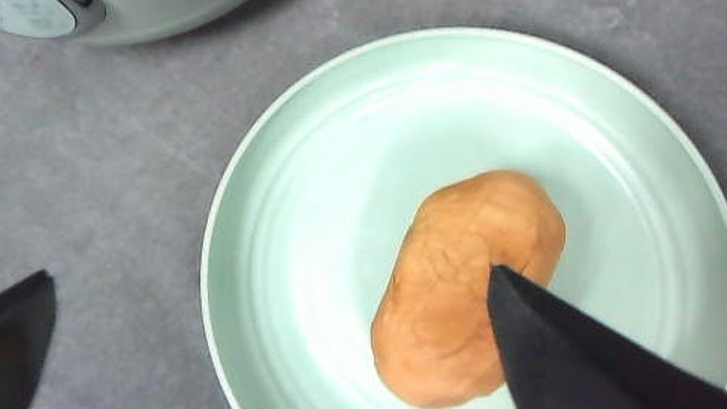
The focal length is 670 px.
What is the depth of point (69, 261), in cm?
33.8
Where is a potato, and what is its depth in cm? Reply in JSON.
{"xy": [492, 219], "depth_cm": 23.3}
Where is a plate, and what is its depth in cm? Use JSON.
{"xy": [419, 111], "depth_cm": 30.3}
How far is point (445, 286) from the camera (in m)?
0.227
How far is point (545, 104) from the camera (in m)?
0.285
